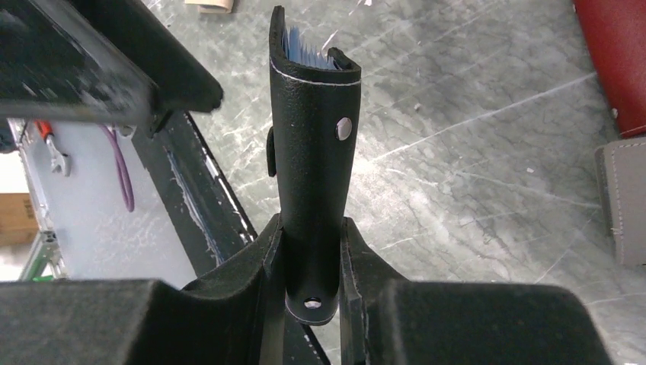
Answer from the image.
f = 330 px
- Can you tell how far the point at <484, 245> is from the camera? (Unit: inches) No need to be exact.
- 10 inches
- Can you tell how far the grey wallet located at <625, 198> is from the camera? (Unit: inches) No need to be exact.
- 7 inches
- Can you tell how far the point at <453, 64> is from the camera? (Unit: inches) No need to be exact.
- 10 inches
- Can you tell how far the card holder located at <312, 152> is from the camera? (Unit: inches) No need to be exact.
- 4 inches
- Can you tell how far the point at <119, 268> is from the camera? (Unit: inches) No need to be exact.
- 22 inches
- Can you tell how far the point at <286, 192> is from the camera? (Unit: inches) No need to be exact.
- 4 inches
